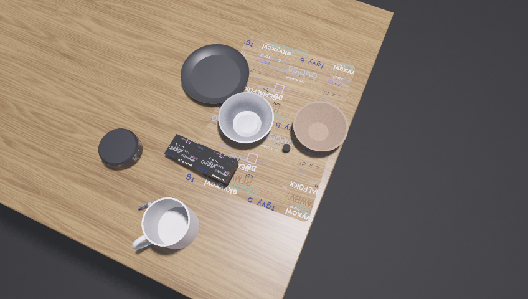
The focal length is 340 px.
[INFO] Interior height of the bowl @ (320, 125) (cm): 3 centimeters
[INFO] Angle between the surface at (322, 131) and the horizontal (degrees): 0°
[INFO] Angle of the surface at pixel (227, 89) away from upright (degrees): 90°
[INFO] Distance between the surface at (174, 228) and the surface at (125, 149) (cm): 20 centimeters
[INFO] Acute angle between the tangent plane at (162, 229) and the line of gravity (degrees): 90°
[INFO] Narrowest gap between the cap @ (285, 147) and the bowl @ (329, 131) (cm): 3 centimeters
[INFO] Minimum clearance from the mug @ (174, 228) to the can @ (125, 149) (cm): 13 centimeters
